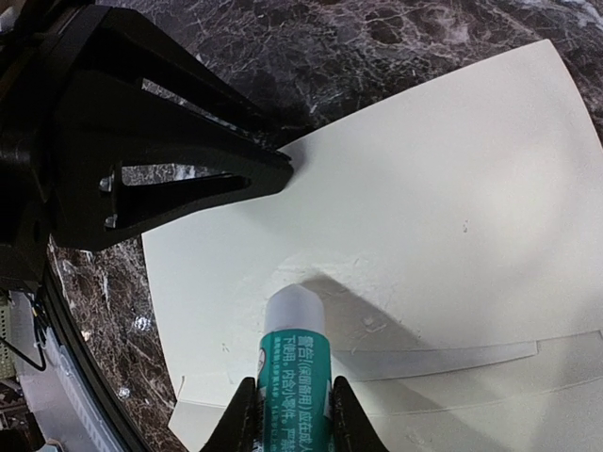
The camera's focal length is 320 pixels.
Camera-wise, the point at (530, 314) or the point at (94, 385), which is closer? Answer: point at (530, 314)
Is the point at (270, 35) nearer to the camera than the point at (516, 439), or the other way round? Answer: point at (516, 439)
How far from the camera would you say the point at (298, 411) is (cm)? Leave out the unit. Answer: 7.3
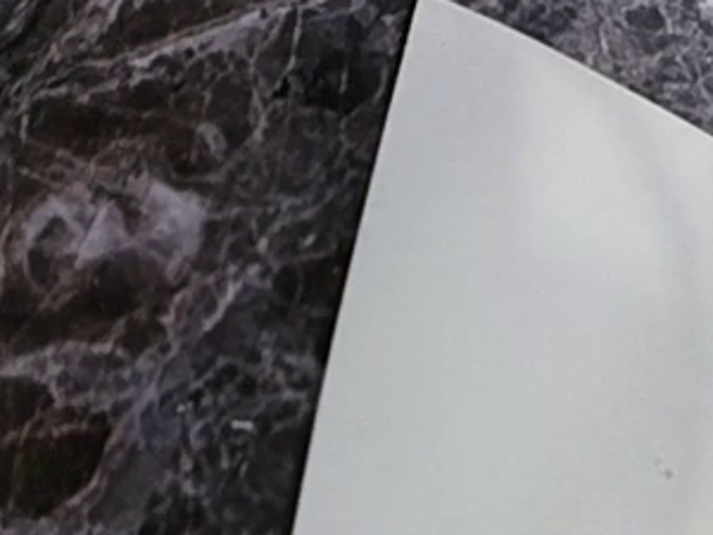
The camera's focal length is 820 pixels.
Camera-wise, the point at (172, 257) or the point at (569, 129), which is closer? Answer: point at (172, 257)
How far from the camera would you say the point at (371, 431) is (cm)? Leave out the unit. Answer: 9.1
